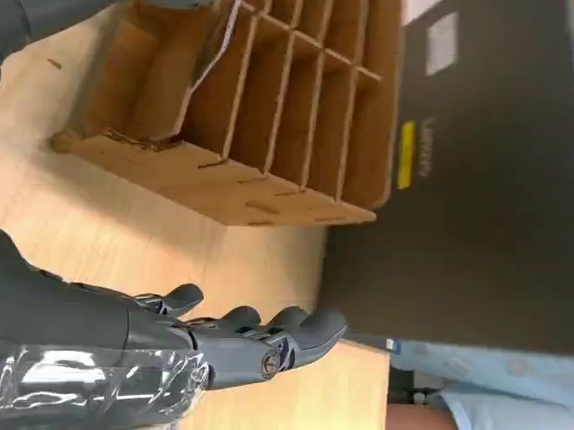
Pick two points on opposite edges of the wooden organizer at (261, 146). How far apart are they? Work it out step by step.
Real span ~ 21.0 cm
Opposite edges: (80, 111), (395, 111)
Apparent span = 395 - 80 = 315 px
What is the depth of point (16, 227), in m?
0.214
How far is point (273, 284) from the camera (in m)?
0.385
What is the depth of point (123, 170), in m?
0.253
